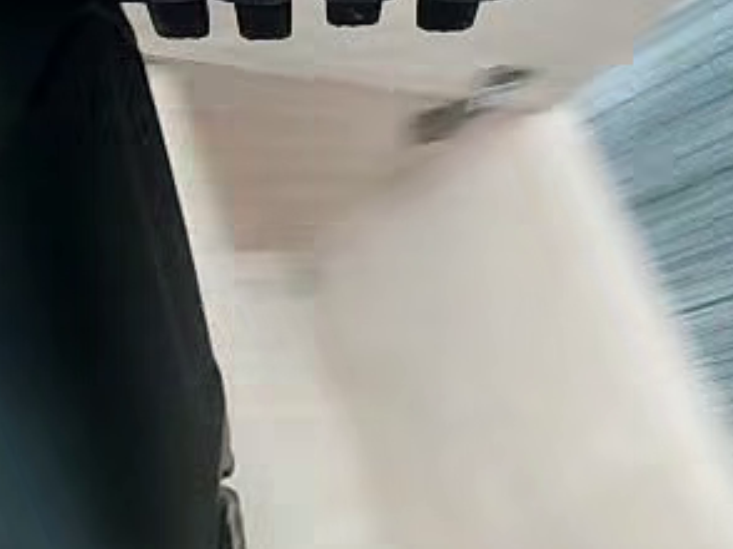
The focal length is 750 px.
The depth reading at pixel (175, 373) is 6.6 centimeters.
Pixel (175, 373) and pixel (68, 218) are 2.0 centimeters apart.
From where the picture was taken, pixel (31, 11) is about 4.7 centimeters away.
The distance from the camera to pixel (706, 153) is 63.1 centimeters.
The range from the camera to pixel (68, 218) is 5.1 centimeters.
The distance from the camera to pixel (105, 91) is 5.5 centimeters.
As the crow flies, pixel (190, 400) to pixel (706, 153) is 64.4 centimeters.
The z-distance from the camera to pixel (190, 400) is 7.0 centimeters.
